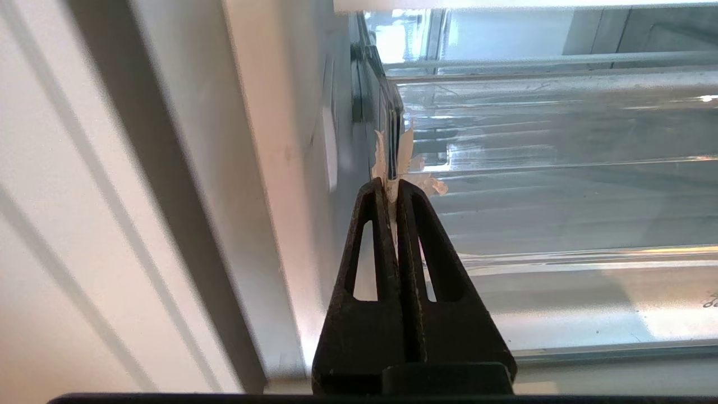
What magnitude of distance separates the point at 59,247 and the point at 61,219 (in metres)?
0.022

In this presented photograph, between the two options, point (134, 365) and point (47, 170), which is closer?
point (47, 170)

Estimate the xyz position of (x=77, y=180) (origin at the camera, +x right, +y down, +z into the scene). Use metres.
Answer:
(-0.144, -0.009, 0.182)

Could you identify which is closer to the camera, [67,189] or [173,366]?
[67,189]

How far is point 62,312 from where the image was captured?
0.237m

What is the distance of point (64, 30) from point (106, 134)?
4.5 centimetres

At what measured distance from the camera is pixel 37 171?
0.175 m

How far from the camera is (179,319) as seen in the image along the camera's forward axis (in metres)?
0.249

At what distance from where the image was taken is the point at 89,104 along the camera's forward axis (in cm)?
16.5

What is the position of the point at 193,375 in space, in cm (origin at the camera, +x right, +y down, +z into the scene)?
(-13.6, 14.2, 29.0)

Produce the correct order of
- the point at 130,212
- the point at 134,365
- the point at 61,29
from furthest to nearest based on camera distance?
the point at 134,365 > the point at 130,212 > the point at 61,29

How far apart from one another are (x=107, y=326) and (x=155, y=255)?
0.080 m

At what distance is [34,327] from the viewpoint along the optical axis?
24.3cm

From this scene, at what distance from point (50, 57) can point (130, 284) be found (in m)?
0.136

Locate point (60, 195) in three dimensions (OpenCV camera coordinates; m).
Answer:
(-0.154, -0.001, 0.185)

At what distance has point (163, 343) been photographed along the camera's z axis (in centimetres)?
26.2

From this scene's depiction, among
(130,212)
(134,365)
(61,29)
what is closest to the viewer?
(61,29)

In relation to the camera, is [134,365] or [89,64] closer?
[89,64]

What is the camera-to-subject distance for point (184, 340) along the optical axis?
0.862ft

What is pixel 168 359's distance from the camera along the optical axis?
0.897 feet

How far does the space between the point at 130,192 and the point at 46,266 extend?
7.8 cm

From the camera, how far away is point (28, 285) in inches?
8.68
